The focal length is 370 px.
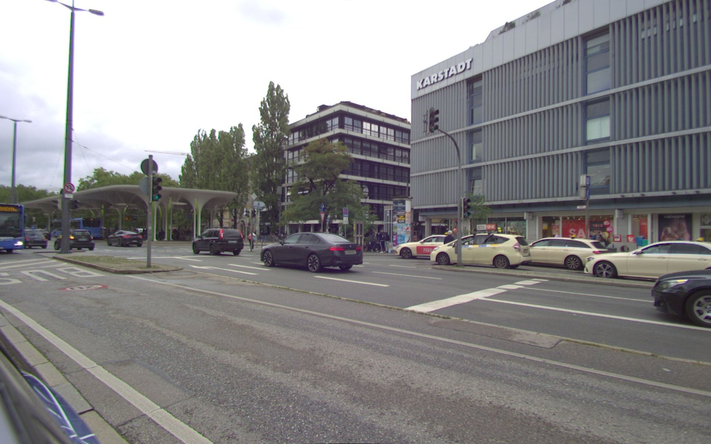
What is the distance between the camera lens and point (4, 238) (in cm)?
2181

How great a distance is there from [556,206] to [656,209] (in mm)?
6820

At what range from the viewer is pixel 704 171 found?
24.0m

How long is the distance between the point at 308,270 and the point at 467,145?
31098mm

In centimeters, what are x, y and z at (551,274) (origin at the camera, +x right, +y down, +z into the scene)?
(700, 182, 1285)

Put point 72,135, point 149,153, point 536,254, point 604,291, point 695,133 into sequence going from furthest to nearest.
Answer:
point 695,133 → point 72,135 → point 536,254 → point 149,153 → point 604,291

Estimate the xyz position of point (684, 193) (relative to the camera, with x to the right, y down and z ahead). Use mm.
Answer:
(23043, -1814, 25470)

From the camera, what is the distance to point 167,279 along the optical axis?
10125mm

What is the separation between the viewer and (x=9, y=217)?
22.2 m

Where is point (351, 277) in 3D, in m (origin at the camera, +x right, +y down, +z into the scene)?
(0.06, 1.78, 11.98)

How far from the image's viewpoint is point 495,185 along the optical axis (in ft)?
119

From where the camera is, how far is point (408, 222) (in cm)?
2688

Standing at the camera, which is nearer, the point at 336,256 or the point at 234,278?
the point at 234,278

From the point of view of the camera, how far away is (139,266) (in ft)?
41.6

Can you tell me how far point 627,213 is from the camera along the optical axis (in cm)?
2896

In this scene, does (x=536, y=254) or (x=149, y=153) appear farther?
(x=536, y=254)

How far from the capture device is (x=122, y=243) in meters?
34.8

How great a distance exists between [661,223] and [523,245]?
67.1 ft

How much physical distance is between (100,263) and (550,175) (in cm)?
3356

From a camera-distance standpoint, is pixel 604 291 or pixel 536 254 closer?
pixel 604 291

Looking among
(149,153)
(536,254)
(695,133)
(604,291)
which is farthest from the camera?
(695,133)

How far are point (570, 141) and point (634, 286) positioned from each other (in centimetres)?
2394

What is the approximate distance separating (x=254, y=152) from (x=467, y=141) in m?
41.4
